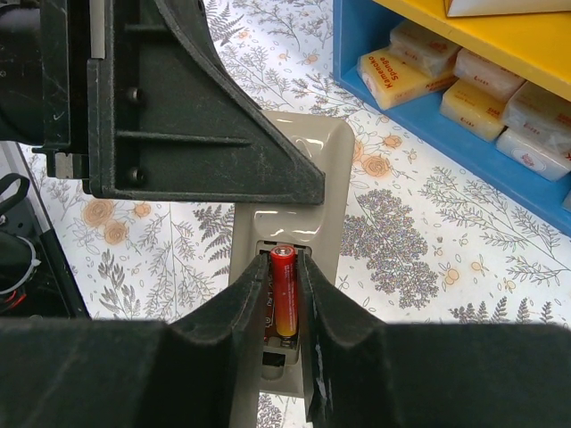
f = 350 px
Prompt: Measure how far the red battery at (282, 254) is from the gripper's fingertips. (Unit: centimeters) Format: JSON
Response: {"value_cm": 1.1}

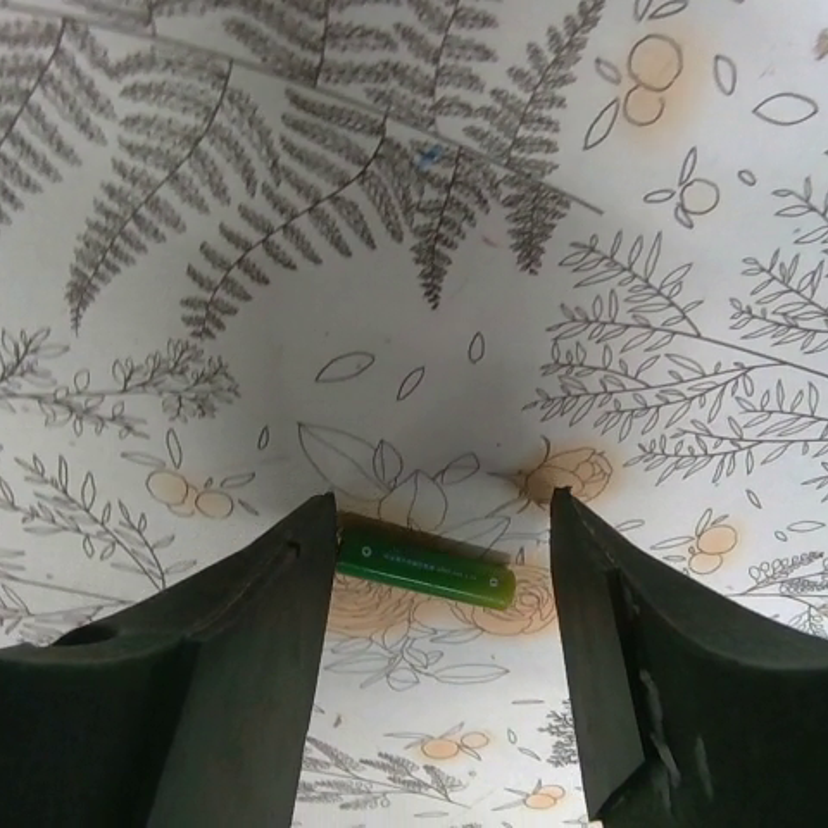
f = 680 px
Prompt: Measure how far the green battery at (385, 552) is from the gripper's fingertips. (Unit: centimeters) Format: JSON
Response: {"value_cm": 1.8}

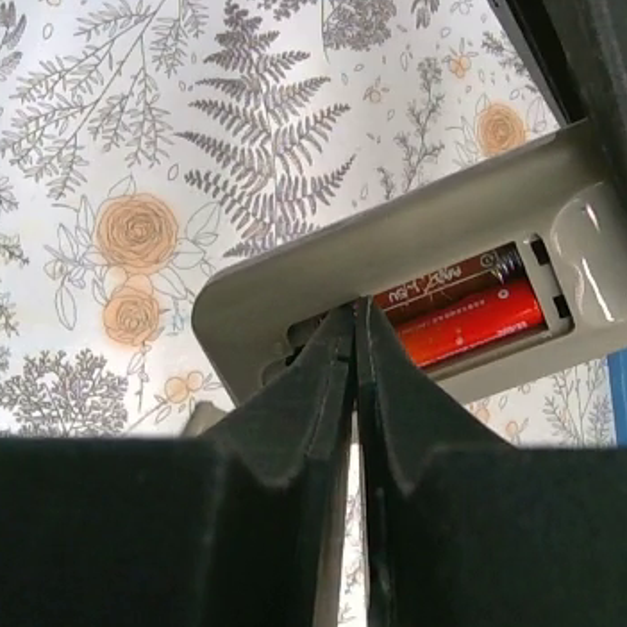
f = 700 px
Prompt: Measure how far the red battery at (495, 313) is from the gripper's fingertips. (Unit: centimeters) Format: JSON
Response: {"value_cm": 3.0}

